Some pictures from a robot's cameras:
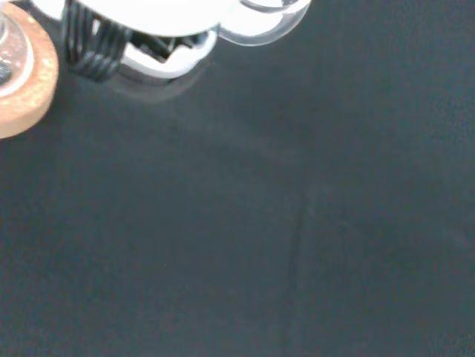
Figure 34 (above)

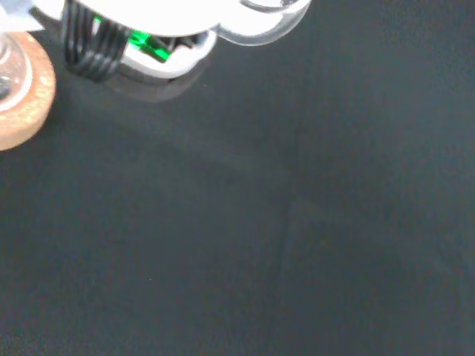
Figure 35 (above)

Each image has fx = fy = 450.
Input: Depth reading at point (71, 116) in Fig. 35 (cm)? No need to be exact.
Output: 32
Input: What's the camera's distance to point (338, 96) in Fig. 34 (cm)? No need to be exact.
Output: 42
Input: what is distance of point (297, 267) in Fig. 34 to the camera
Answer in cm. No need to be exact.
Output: 36
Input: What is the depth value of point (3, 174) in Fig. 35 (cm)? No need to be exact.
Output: 29
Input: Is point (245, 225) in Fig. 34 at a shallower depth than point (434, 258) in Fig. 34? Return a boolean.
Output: True
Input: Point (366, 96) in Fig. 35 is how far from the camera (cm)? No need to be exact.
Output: 48
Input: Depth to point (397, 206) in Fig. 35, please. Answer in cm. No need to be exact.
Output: 46
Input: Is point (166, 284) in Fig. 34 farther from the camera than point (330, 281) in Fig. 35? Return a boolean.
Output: False
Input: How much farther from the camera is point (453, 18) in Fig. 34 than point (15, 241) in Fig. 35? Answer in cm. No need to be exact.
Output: 26
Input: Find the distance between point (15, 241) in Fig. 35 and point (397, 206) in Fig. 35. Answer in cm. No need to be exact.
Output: 35
